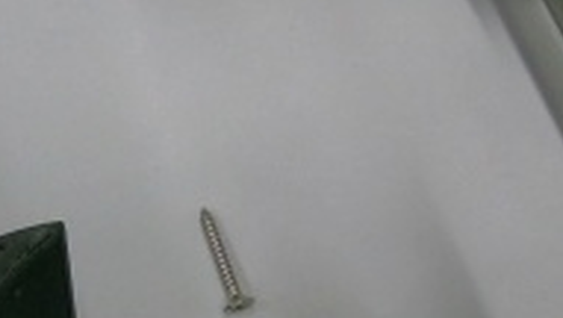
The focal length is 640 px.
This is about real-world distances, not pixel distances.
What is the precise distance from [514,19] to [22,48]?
4.79 inches

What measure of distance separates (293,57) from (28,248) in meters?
0.09

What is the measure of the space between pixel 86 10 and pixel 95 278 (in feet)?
0.22

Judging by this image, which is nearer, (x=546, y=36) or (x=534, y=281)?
(x=534, y=281)

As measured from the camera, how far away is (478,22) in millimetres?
162

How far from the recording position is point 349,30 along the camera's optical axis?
0.16 metres

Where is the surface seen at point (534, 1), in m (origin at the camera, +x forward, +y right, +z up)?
(0.165, 0.065, 0.040)

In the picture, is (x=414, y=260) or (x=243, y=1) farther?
(x=243, y=1)

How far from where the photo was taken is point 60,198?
5.77 inches

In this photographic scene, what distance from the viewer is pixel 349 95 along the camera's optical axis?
0.16 m

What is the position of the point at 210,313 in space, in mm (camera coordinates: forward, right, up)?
(139, -15, -34)

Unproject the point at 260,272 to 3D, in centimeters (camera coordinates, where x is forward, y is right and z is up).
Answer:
(14.1, -0.4, -2.5)

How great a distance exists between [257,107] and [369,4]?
1.56 inches

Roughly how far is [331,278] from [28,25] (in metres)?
0.10

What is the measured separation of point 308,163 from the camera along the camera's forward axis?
0.15 m

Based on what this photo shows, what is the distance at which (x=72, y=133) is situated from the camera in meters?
0.15

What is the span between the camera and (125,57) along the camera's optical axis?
15.8cm

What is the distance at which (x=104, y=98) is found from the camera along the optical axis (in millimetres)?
155

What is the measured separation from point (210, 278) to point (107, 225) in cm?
2.6

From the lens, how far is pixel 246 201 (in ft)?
0.48
